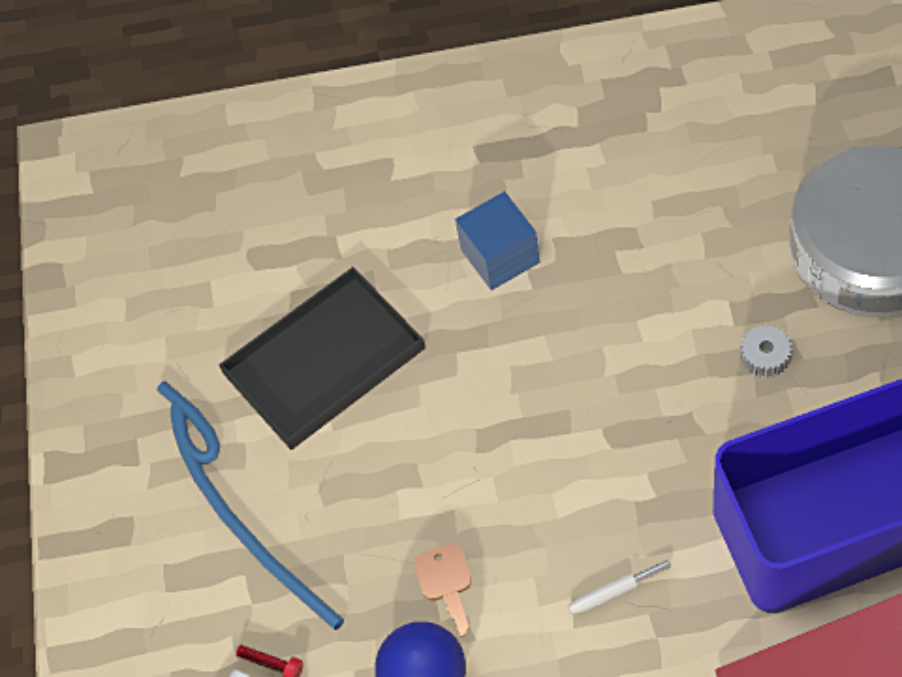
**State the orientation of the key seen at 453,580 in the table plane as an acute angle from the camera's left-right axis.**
74 deg.

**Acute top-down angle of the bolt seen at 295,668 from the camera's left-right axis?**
23 deg.

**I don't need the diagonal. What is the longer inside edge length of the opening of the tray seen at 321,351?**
80 mm.

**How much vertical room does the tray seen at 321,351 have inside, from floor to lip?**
8 mm.

